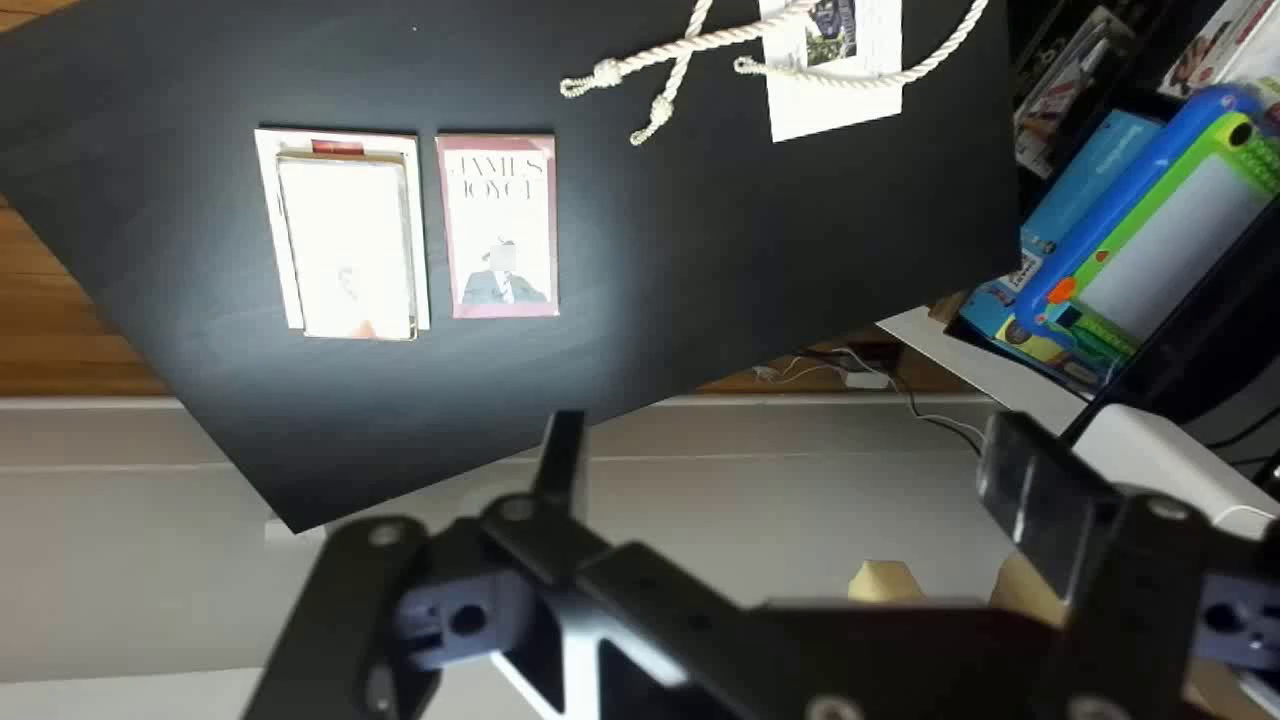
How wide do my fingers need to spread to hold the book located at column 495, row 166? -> 10.6 centimeters
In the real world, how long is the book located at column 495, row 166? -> 18.4 centimeters
